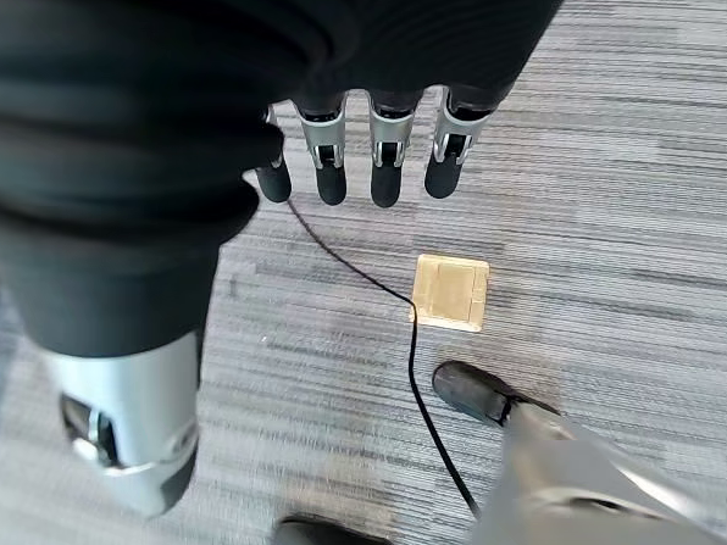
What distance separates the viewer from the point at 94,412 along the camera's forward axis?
0.214 feet

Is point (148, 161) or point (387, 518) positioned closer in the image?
point (148, 161)

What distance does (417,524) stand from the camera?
0.565m

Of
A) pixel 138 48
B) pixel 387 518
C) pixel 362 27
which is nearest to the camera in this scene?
pixel 138 48

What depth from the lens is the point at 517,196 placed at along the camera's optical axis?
617mm

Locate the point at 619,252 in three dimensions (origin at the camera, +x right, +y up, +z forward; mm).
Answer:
(387, 29, 595)

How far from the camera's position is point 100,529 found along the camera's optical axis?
618mm

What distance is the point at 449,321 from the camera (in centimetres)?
58.4

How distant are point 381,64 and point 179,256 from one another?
0.190 feet

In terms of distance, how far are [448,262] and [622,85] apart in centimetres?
40.7

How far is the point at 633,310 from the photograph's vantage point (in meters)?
0.579

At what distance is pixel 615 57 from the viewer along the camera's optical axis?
2.125 ft

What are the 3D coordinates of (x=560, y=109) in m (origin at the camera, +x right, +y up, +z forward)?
(0.319, 0.265, 0.641)

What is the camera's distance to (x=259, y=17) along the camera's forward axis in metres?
0.050

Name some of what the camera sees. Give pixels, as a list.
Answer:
- brass floor plate (451, 292)

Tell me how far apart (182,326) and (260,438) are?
1.992 ft

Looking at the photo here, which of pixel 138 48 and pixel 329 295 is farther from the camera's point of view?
pixel 329 295

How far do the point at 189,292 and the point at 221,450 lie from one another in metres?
0.644
